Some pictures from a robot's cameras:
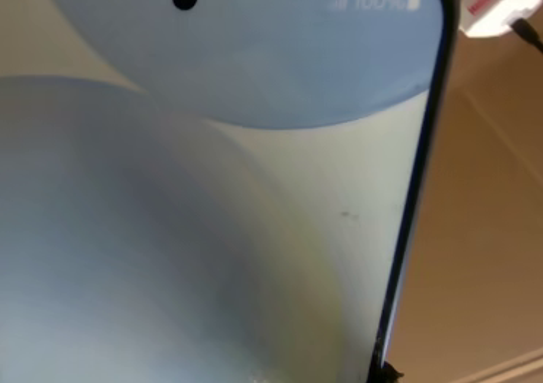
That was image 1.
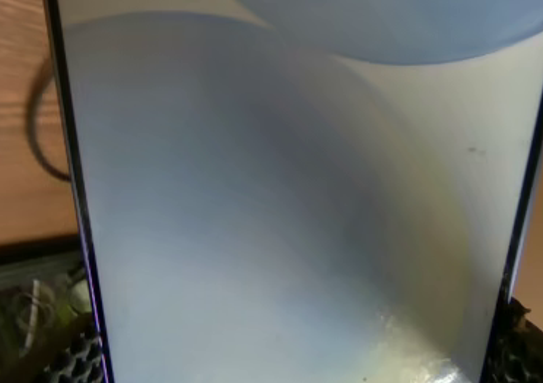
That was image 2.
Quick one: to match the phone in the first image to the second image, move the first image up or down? Up.
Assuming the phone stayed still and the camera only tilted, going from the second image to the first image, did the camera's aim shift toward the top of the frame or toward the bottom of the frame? Toward the top of the frame.
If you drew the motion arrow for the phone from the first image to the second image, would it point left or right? Right.
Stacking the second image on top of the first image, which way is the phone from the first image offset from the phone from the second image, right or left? Left.
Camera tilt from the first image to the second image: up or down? Down.
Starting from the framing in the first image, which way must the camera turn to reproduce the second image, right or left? Left.
